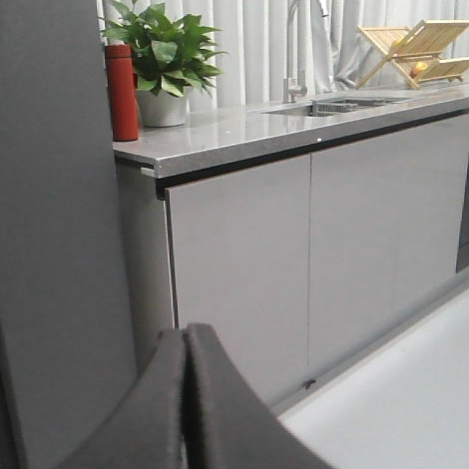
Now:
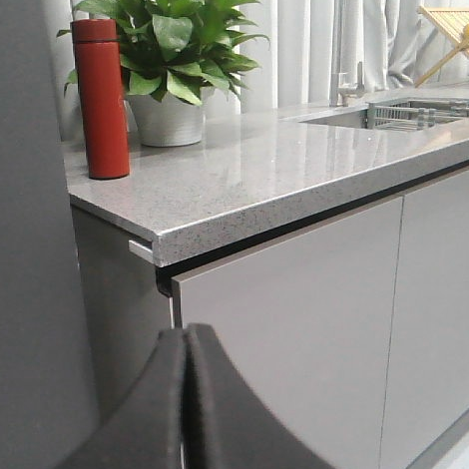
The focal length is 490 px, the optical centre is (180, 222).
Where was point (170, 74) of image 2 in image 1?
[163, 77]
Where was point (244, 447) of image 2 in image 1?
on the gripper
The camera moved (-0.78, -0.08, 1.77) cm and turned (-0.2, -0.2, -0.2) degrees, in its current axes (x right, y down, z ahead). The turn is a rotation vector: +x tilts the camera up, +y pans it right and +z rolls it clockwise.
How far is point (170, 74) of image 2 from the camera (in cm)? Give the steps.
Same point in image 1: (163, 77)
Lens distortion: small
With the camera's turn undone = (163, 77) rotated by (0.2, 0.2, 0.2) degrees = (165, 75)
Disparity in x = 165 - 170 = -5 px, too small to triangulate
Depth ≈ 95.0 cm
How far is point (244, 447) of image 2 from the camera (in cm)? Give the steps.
Same point in image 1: it moves with the camera, so can't triangulate
Depth ≈ 6.7 cm
